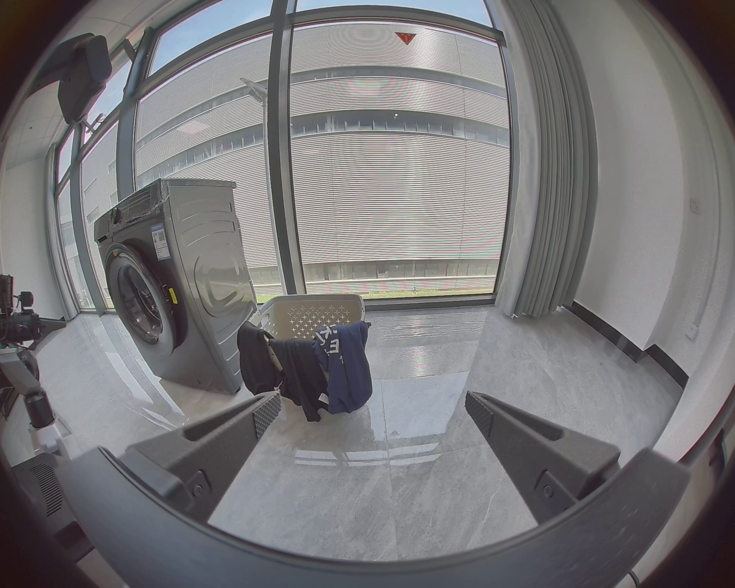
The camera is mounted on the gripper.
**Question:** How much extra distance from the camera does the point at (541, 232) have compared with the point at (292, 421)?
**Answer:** 30.1 cm.

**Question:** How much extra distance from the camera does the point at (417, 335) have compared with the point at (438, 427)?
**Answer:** 49.4 cm.

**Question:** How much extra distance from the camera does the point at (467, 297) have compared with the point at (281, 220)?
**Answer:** 37.9 cm.

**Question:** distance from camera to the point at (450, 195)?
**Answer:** 113.0 cm.

